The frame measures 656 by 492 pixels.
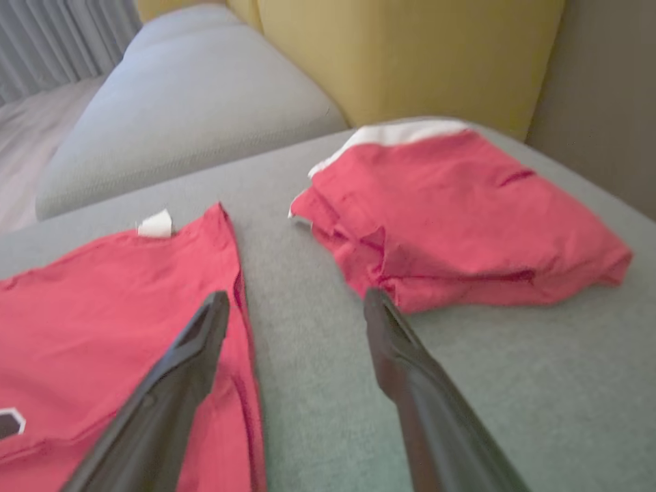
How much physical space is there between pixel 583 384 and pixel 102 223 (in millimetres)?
391

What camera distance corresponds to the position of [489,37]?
511 mm

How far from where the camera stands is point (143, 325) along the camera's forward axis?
20.1cm

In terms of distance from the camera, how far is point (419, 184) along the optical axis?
0.248 meters

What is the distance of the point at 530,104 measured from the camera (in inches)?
23.80

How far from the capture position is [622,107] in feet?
1.661

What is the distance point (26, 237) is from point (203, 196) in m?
0.200

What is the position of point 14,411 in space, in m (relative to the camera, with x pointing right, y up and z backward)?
(-0.182, -0.095, -0.166)

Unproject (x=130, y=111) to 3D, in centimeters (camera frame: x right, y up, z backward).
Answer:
(-38.0, 26.2, -63.0)

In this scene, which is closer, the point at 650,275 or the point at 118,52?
the point at 650,275

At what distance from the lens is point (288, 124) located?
55.8 cm

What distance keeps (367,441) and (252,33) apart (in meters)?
1.289

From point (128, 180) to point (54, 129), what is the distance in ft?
6.714

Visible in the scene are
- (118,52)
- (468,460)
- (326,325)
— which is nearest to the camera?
(468,460)

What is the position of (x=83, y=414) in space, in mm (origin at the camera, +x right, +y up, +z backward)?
(-131, -90, -159)

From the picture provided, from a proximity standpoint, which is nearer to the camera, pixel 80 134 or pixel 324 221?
pixel 324 221

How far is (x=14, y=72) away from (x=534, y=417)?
413.6cm

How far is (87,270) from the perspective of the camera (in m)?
0.242

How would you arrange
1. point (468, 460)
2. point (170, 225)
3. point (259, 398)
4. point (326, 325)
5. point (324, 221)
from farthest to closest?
point (170, 225)
point (324, 221)
point (326, 325)
point (259, 398)
point (468, 460)

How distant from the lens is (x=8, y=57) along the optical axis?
2630mm

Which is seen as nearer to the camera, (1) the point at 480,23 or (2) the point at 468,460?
(2) the point at 468,460

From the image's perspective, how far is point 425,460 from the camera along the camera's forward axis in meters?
0.065

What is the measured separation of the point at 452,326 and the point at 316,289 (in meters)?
0.084
